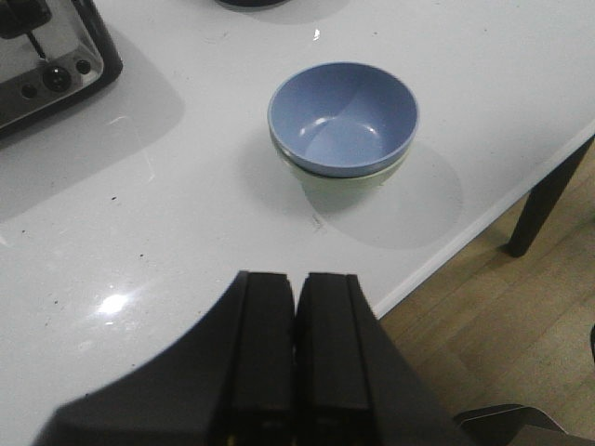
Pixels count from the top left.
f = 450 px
The range from the camera to the spot at x=89, y=122 is 51.6cm.
In this image, the depth of the spot at x=417, y=110 is roughly 40.1cm.
The z-distance from the camera to the spot at x=317, y=300 is 10.2cm.
The camera sees the spot at x=115, y=88 at a depth of 54.7cm.
Of the spot at x=230, y=400 and the spot at x=16, y=227, the one sitting further away is the spot at x=16, y=227.
